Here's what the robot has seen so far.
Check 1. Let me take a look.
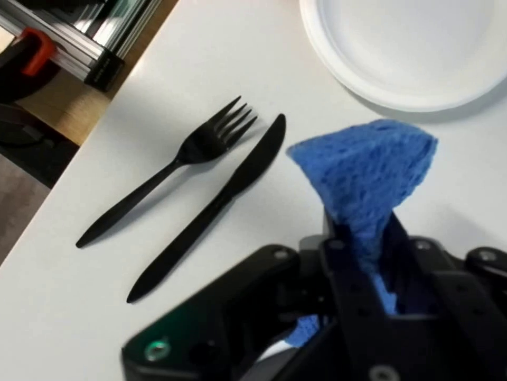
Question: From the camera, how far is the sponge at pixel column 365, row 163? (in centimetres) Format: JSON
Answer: {"value_cm": 14}

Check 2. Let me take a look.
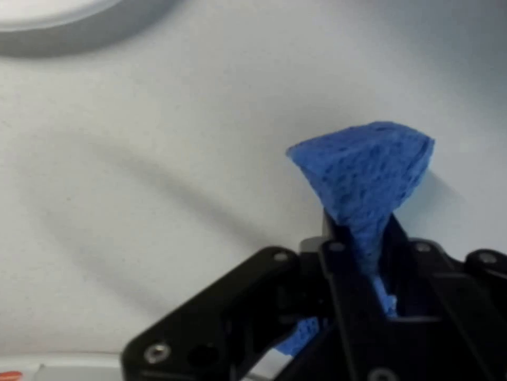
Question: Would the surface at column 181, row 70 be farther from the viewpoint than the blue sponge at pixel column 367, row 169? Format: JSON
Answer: {"value": true}

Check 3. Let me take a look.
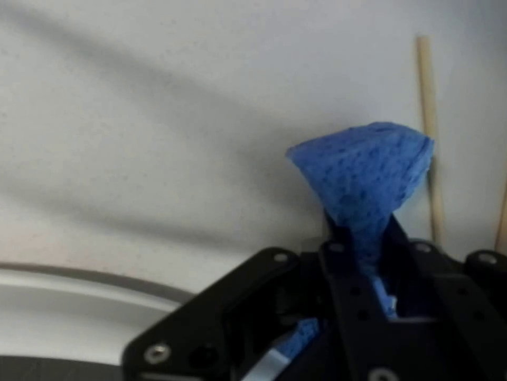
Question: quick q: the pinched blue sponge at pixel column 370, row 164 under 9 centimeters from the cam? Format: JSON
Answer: {"value": false}

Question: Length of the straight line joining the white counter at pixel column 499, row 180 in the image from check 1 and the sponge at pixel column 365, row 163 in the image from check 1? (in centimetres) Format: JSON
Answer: {"value_cm": 16}

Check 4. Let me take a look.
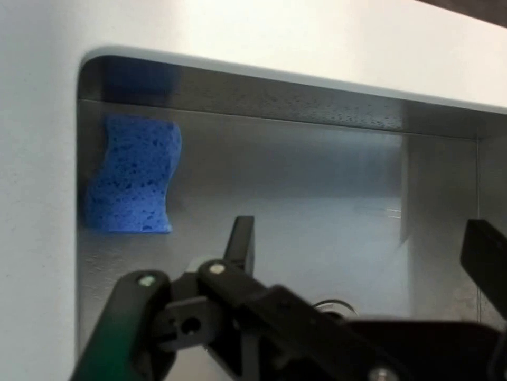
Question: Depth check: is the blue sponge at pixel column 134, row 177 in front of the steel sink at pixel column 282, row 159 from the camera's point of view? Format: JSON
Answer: {"value": true}

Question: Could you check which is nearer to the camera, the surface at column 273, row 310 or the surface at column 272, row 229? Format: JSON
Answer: {"value": "surface at column 273, row 310"}

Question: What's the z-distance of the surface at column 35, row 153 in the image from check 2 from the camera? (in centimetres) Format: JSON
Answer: {"value_cm": 16}

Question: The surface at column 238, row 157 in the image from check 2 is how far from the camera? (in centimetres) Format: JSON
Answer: {"value_cm": 17}

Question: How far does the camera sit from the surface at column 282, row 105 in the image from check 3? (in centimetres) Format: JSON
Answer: {"value_cm": 16}

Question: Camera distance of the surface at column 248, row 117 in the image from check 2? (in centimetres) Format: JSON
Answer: {"value_cm": 17}

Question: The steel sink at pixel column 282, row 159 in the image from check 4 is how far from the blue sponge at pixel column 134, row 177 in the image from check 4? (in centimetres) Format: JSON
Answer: {"value_cm": 18}

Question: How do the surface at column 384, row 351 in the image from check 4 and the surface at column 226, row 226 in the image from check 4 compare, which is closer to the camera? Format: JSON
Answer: {"value": "surface at column 384, row 351 in the image from check 4"}

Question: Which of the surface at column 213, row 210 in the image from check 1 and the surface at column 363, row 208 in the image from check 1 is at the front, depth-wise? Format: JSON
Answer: {"value": "surface at column 363, row 208 in the image from check 1"}

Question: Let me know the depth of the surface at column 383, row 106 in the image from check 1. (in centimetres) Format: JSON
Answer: {"value_cm": 24}

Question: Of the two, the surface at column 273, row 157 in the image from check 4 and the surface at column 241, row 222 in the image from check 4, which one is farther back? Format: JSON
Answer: {"value": "surface at column 273, row 157 in the image from check 4"}

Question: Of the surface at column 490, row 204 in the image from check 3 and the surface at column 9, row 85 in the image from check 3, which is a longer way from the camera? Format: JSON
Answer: {"value": "surface at column 490, row 204 in the image from check 3"}

